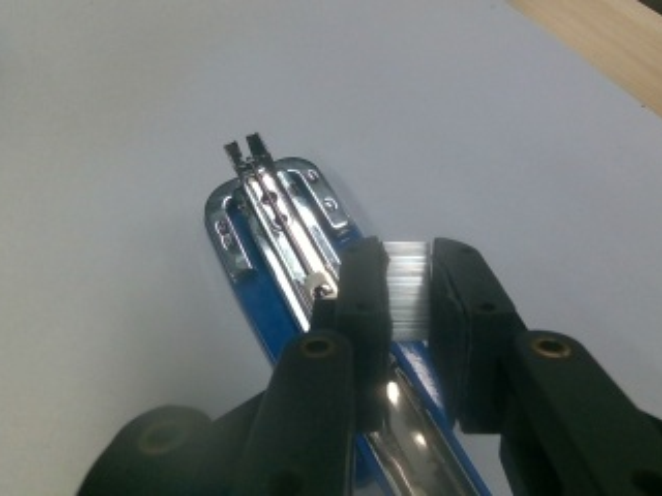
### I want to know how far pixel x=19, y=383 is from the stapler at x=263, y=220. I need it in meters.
roughly 0.115 m

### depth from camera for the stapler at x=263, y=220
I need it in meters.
roughly 0.173 m

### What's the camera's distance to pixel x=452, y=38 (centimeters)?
roughly 25.8 cm

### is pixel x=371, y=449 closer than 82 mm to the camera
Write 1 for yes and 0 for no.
0

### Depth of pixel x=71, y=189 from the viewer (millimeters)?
roughly 230 mm

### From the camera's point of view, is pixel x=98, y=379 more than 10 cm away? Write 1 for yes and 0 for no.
1

